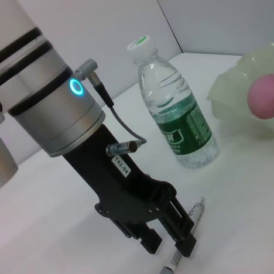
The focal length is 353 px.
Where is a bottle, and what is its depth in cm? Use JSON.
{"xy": [178, 117], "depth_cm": 43.3}
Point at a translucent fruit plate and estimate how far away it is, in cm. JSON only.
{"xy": [231, 87], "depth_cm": 53.4}
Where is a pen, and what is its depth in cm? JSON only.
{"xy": [197, 210], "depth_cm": 40.3}
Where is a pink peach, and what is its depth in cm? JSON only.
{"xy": [272, 94], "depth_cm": 44.3}
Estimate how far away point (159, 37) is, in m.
0.91
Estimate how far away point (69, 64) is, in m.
0.82
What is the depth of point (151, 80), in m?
0.42
